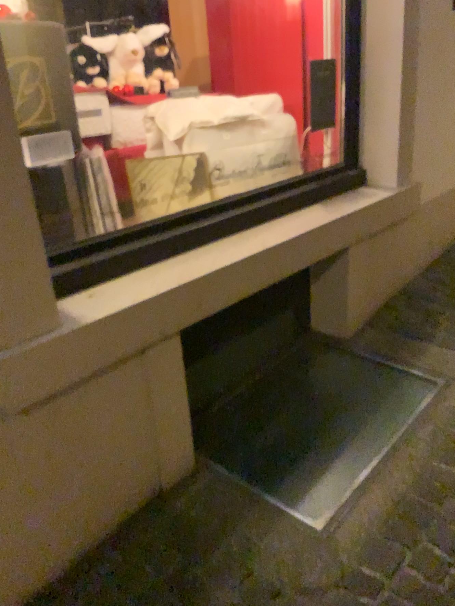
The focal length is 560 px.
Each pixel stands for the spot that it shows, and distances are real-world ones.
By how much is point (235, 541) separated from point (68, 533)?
1.57 ft

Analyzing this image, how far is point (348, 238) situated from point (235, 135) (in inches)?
26.0

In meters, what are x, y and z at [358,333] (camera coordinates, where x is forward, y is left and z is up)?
(2.61, -0.61, -0.14)

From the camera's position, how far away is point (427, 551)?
1.54 meters

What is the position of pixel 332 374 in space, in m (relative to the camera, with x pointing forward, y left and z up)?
(2.36, -0.45, -0.30)

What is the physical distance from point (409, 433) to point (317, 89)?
169cm

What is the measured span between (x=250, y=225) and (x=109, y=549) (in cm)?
121

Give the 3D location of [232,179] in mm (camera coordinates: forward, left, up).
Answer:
(2398, -22, 533)

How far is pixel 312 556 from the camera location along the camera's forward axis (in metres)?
1.56

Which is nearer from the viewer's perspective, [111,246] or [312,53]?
[111,246]

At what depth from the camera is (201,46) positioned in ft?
11.4

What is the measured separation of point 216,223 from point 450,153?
172 centimetres

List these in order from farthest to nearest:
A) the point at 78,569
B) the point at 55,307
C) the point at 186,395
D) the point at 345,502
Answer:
the point at 186,395 → the point at 345,502 → the point at 78,569 → the point at 55,307

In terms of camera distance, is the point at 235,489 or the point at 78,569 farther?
the point at 235,489

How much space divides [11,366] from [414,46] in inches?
87.5

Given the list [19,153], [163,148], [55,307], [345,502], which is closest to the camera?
[19,153]

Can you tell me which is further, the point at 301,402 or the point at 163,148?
the point at 163,148

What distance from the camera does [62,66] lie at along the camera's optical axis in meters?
1.56

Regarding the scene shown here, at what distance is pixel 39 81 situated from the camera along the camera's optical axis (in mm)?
1597

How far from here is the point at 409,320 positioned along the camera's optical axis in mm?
2658

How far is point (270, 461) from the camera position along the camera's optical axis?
1.92m

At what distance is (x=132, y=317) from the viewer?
1516 mm

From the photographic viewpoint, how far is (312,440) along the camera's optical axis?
6.54ft
